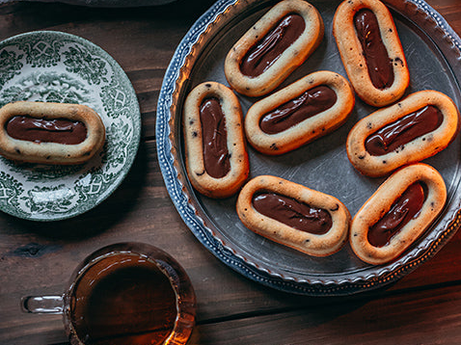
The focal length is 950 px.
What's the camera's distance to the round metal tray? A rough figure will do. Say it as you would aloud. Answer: Seventy-seven centimetres.
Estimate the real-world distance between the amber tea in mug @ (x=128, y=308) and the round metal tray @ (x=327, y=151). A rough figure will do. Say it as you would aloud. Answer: Twenty centimetres.
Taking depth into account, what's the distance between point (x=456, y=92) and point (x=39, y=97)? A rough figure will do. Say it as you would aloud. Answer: Thirty-four centimetres.
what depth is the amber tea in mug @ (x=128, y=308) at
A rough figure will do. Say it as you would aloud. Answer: Seventy-three centimetres.
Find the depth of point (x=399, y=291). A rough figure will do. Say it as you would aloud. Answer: Seventy-six centimetres.
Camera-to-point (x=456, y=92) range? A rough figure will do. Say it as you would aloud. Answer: Seventy-seven centimetres.
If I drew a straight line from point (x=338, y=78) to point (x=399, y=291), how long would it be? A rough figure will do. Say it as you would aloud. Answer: Eighteen centimetres.
